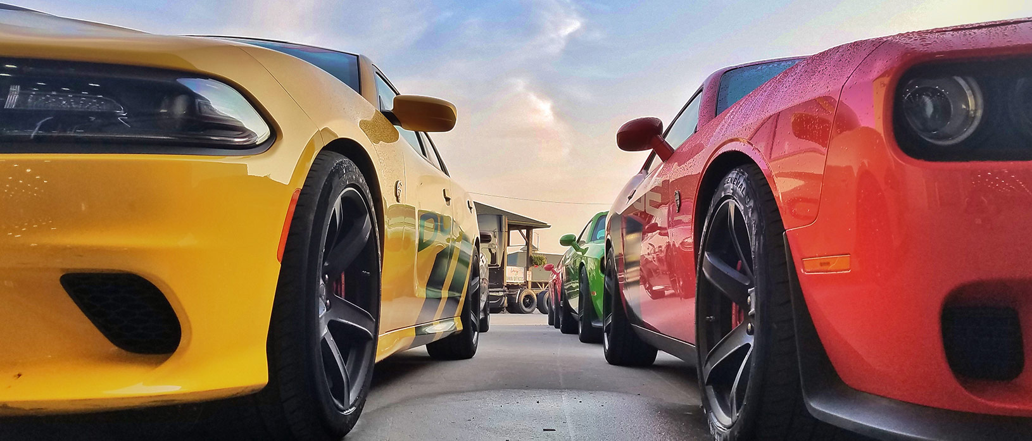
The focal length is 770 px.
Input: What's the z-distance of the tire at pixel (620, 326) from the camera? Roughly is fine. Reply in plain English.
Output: Roughly 3.8 meters from the viewpoint.
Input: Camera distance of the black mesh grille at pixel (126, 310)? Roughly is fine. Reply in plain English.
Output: Close to 1.5 meters.
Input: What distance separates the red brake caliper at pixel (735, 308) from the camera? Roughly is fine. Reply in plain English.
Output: About 2.1 meters.
